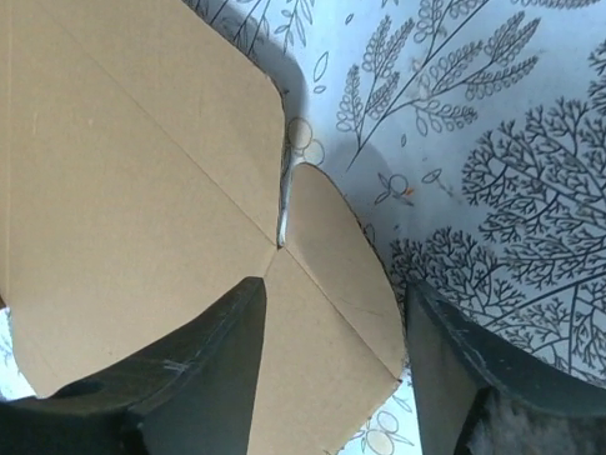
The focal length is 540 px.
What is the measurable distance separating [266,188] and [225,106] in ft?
0.097

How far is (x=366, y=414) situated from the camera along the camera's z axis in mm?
180

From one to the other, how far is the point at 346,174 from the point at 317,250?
0.089ft

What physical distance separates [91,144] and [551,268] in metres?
0.198

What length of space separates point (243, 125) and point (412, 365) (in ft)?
0.297

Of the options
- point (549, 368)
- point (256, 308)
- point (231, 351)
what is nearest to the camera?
point (549, 368)

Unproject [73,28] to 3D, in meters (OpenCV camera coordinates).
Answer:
(-0.093, -0.081, 0.225)

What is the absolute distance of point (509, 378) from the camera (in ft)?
0.259

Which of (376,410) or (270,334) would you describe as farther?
(270,334)

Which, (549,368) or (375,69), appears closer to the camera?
(549,368)

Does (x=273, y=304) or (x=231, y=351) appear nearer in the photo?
(x=231, y=351)

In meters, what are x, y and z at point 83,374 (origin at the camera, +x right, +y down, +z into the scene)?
(-0.135, 0.090, 0.341)

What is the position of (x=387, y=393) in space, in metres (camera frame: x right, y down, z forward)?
(0.027, 0.053, 0.171)

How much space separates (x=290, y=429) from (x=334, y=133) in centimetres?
12.1

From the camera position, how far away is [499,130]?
12.2 centimetres

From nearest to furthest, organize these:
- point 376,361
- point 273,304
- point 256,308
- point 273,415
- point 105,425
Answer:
point 105,425, point 256,308, point 376,361, point 273,304, point 273,415

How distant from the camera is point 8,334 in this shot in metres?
0.434

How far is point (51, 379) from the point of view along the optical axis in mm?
386

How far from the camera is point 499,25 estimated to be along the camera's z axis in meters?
0.115

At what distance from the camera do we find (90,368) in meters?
0.329

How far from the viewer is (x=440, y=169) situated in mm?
136

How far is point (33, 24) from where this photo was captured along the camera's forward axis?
0.247 metres

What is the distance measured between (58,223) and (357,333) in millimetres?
195
